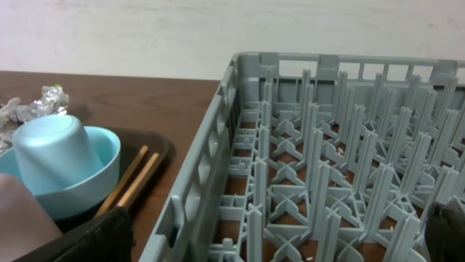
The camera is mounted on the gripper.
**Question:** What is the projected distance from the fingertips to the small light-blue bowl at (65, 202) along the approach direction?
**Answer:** around 149mm

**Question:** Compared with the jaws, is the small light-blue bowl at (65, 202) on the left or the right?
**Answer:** left

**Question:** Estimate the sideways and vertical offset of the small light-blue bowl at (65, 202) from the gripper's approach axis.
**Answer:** left: 195mm / down: 113mm

